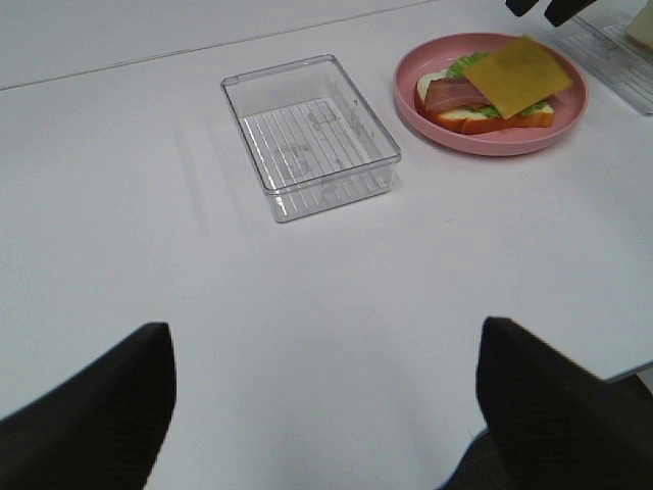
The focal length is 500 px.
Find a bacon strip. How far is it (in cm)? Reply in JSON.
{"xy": [447, 94], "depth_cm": 54.2}
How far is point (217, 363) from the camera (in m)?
0.385
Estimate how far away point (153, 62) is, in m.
0.667
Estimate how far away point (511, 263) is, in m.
0.438
